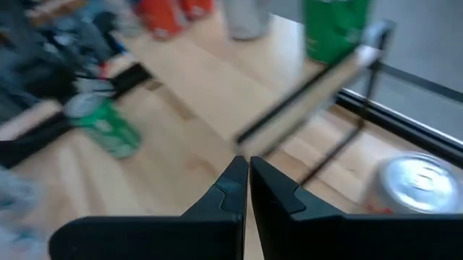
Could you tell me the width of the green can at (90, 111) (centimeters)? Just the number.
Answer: 5.9
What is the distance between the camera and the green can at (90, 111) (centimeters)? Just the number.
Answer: 35.2
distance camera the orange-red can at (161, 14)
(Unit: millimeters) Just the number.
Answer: 346
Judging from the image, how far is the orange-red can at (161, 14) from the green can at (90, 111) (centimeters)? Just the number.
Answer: 18.1
